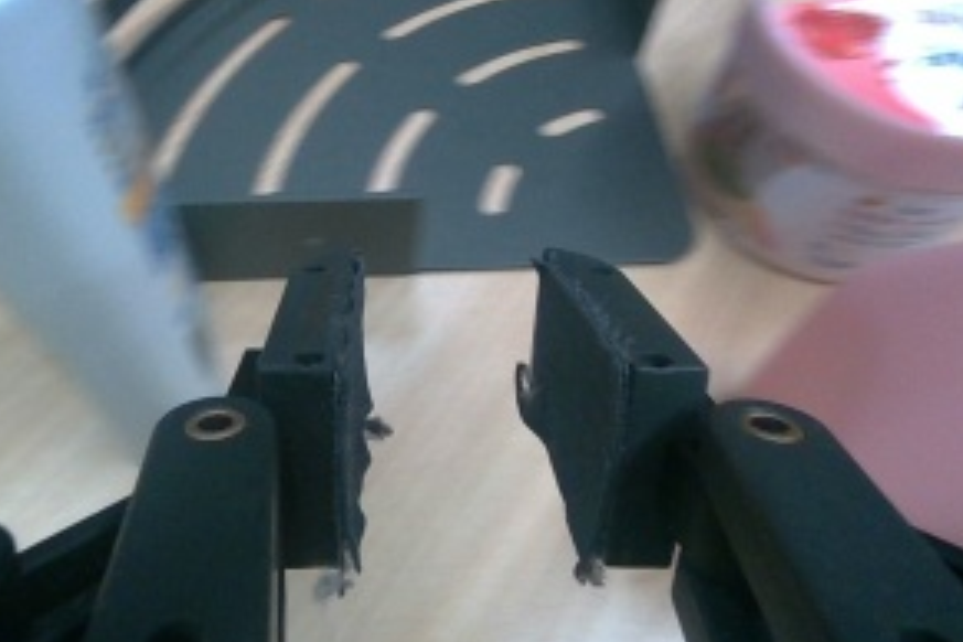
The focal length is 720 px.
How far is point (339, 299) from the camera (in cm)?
9.3
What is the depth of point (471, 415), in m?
0.216
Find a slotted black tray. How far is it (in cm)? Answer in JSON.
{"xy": [385, 81], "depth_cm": 28.9}
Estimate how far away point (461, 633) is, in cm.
18.4
